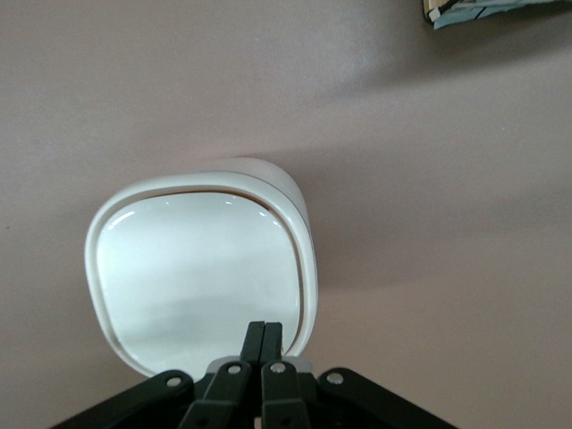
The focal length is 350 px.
<question>From where this photo was taken, how far away is the glossy lid at column 196, row 269 in cm?</question>
<answer>19.0 cm</answer>
<question>Which sits further from the lens, point column 290, row 285 or point column 234, row 111?</question>
<answer>Point column 234, row 111</answer>
<question>What distance is point column 250, row 281 from the camera at in cm?</question>
<answer>19.1 cm</answer>
<question>Does the gap between the lens and point column 335, row 54 exceed 53 cm? (yes/no)</question>
<answer>No</answer>
<question>Judge whether point column 92, row 402 lies more than 80 cm away from the camera. (yes/no)</question>
<answer>No</answer>
<question>Could you estimate how far point column 47, row 313 is from the camera in cm?</question>
<answer>36.2 cm</answer>
<question>What's the camera depth reading for point column 225, row 309 in cm?</question>
<answer>19.6 cm</answer>
